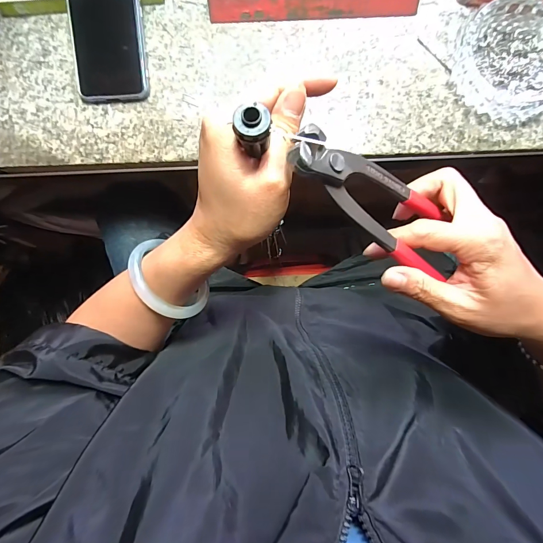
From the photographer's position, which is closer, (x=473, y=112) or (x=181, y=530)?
(x=181, y=530)

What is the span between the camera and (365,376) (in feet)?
0.926

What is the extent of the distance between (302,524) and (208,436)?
0.070 metres

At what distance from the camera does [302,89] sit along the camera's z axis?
17.4 cm

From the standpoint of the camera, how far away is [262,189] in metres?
0.180

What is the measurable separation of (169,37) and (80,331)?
0.327 meters

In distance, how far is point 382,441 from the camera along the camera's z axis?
22.0cm

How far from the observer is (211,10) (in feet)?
1.128

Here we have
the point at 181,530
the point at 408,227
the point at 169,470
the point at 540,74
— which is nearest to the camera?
the point at 181,530

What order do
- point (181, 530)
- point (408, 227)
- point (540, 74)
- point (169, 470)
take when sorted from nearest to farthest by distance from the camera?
1. point (181, 530)
2. point (169, 470)
3. point (408, 227)
4. point (540, 74)

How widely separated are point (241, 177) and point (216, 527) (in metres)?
0.179

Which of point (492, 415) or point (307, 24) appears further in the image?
point (307, 24)

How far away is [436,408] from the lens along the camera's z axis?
24.9 cm

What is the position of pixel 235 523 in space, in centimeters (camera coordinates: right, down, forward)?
(-1.8, 12.8, 17.3)

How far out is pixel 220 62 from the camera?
1.160ft

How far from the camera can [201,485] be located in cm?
18.2

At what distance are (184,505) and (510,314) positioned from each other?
21.5cm

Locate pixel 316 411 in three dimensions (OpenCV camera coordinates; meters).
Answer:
(0.031, 0.095, 0.227)

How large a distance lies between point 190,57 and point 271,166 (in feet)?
0.880

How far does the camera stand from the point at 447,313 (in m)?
0.212

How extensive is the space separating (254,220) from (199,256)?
49 mm

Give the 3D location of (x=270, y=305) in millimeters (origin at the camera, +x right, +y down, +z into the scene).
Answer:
(0, 41, 407)

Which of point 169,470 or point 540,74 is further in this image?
point 540,74
